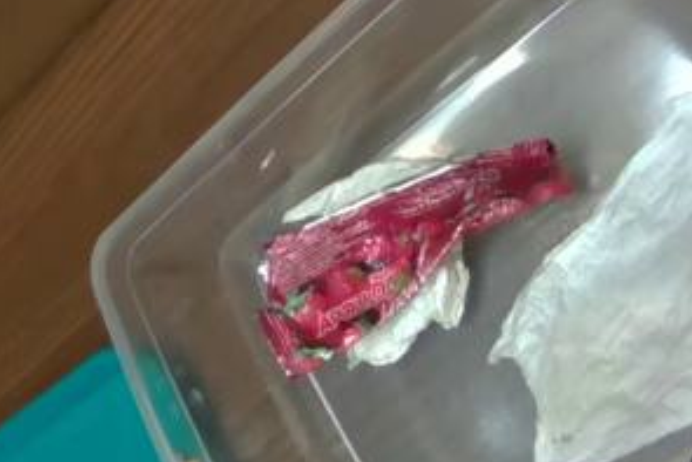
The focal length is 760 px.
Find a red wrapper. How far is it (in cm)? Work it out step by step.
Location: (348, 266)
Edge pixels: (260, 325), (546, 140)
Size in the image = sqrt((546 - 260)^2 + (325 - 140)^2) = 341 px
Physical size ≈ 13.7 cm
Depth = focal length * physical size / size in the image = 760 * 13.7 / 341 = 30.5 cm
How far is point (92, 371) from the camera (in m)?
0.441
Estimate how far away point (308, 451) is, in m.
0.373
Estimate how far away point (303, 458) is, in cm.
37.7
